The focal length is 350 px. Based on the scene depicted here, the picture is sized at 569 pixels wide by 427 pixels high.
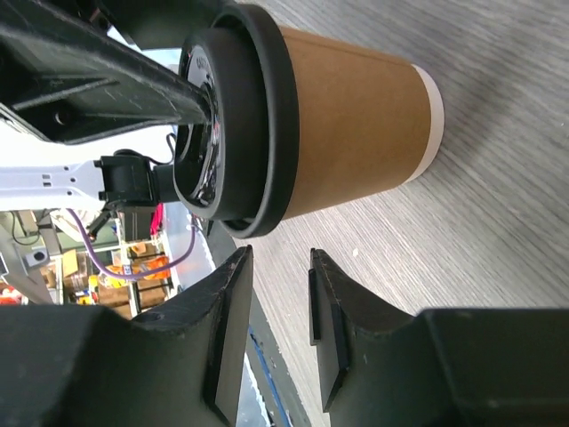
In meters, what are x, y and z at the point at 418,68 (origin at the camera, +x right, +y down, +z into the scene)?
(0.060, -0.065, 0.156)

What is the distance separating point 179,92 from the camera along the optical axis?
0.12 meters

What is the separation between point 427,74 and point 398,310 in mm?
122

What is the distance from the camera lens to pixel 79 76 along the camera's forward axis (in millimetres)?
131

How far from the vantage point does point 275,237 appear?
33.9 centimetres

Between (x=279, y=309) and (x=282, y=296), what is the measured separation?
0.063 ft

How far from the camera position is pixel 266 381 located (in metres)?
0.41

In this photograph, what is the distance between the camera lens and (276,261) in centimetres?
34.4

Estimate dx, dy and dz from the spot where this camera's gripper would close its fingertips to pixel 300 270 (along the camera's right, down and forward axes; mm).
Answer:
(15, 32, 152)

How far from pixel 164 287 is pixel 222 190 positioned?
12.176 feet

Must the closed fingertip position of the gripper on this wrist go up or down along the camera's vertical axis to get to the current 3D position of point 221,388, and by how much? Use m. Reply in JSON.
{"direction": "down", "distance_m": 0.023}

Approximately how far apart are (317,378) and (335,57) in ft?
0.87

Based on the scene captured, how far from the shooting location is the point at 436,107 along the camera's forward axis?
0.15 metres

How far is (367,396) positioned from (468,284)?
12.1 cm

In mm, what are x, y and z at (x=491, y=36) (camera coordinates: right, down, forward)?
(79, -68, 133)

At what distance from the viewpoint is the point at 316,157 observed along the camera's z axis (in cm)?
11.6

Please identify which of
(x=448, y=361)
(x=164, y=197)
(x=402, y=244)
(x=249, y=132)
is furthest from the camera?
(x=164, y=197)

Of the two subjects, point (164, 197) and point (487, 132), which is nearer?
point (487, 132)

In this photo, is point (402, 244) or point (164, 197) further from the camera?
point (164, 197)

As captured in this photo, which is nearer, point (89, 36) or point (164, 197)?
point (89, 36)

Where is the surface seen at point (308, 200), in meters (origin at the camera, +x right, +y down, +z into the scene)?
(0.008, -0.005, 0.128)

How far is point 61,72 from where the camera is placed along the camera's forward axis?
0.432ft

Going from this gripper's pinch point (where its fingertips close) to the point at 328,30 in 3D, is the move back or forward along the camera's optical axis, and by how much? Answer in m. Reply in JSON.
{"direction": "forward", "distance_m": 0.072}

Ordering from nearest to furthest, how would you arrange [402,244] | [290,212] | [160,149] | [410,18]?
1. [290,212]
2. [410,18]
3. [402,244]
4. [160,149]

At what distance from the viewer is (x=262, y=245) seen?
36.9cm

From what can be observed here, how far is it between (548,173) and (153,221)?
3.612 feet

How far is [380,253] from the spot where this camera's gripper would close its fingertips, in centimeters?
8.2
